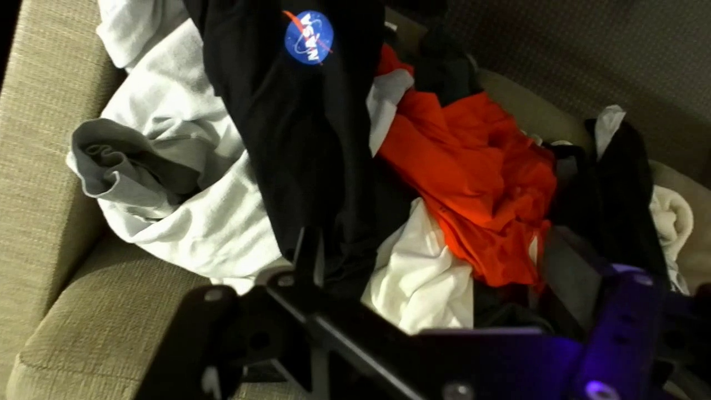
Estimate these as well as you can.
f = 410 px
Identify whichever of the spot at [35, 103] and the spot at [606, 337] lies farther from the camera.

the spot at [35, 103]

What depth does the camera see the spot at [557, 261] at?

14.9 cm

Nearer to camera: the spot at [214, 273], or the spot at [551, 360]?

the spot at [551, 360]

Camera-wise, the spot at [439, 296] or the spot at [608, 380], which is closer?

the spot at [608, 380]

